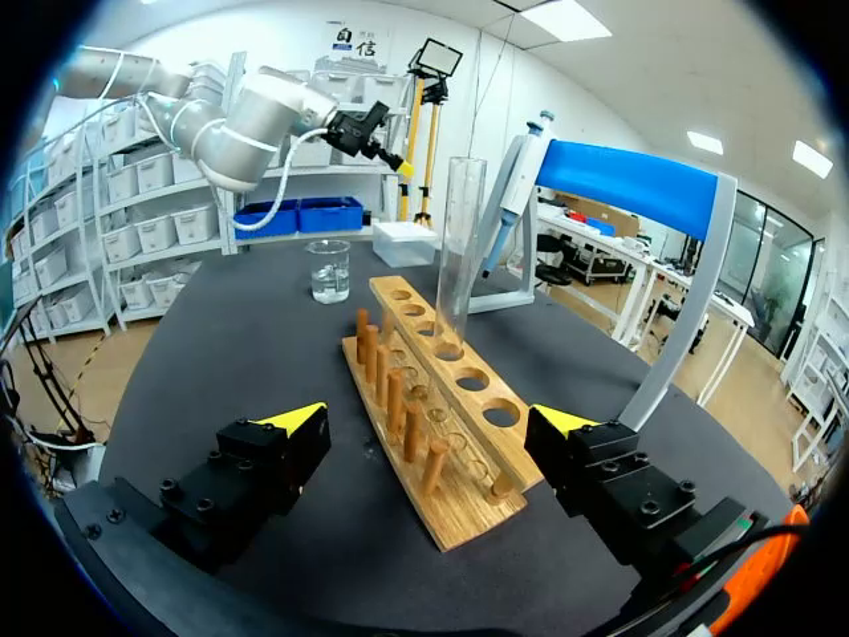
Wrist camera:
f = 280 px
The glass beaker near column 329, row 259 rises 8 centimetres from the table.
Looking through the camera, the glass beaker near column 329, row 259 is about 37 centimetres away.
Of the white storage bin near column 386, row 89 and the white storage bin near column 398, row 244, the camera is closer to the white storage bin near column 398, row 244.
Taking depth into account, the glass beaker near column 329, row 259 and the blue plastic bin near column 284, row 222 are 142 centimetres apart.
